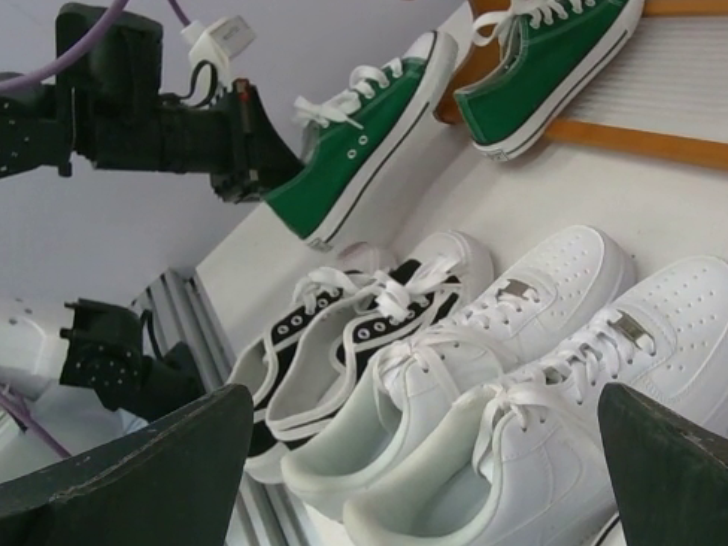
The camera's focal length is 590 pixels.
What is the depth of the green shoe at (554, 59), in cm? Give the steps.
Physical size ~ 10.1 cm
Edge pixels: (503, 12), (583, 86)
Size in the image = sqrt((583 - 503)**2 + (86 - 12)**2) = 109 px
Distance from the camera = focal length * physical size / size in the image = 590 * 10.1 / 109 = 54.7 cm
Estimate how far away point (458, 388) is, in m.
0.36
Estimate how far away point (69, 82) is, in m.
0.43
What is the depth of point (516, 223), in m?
0.54
